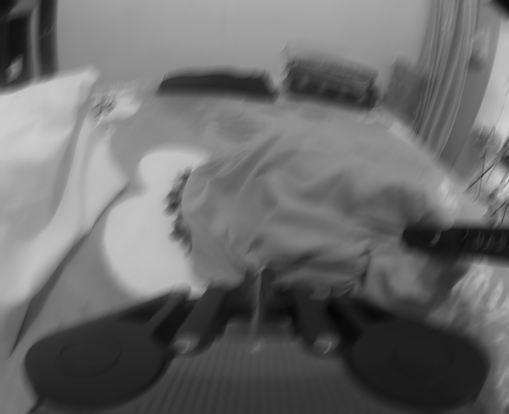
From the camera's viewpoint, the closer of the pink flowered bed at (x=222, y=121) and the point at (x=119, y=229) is the point at (x=119, y=229).
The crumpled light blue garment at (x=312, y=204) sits 17.0 centimeters from the camera.
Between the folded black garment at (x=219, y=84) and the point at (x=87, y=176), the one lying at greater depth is the folded black garment at (x=219, y=84).
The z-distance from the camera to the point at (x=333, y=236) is 15.4 centimeters.
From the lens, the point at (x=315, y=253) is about 14.5 centimeters away.
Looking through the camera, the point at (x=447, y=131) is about 107.7 centimeters away.
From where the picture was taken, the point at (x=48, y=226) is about 14.5 centimeters away.
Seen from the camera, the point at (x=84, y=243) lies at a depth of 17.0 centimeters.
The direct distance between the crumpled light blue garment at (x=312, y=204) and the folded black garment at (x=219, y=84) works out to 47.8 centimeters.
